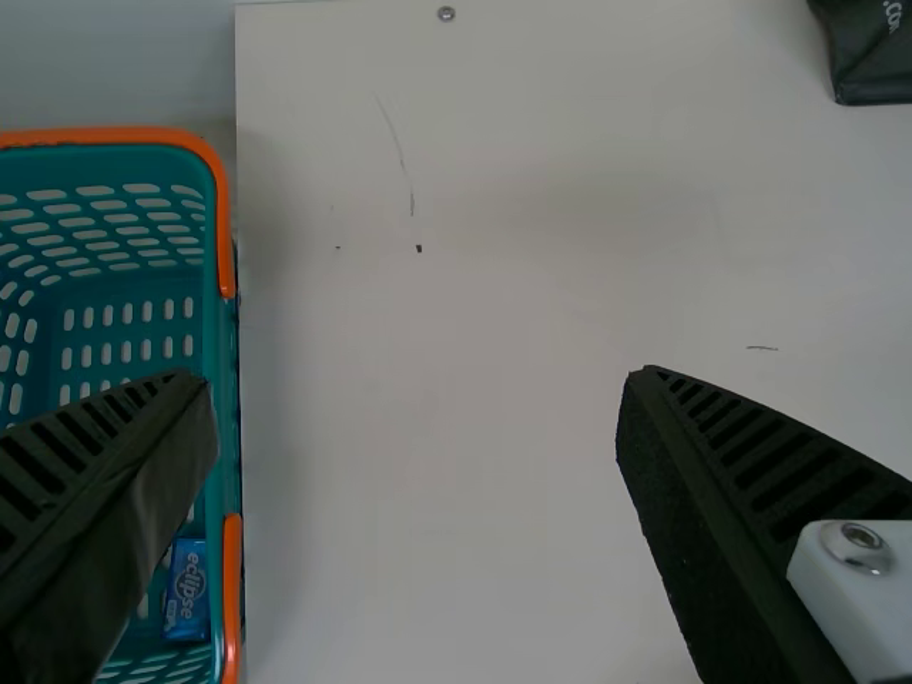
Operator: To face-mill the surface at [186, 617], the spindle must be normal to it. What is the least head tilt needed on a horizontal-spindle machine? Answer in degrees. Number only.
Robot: 88
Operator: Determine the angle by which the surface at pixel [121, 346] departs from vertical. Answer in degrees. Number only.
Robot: 90
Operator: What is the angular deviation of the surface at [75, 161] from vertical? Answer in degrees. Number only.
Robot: 11
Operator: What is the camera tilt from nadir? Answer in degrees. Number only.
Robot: 14
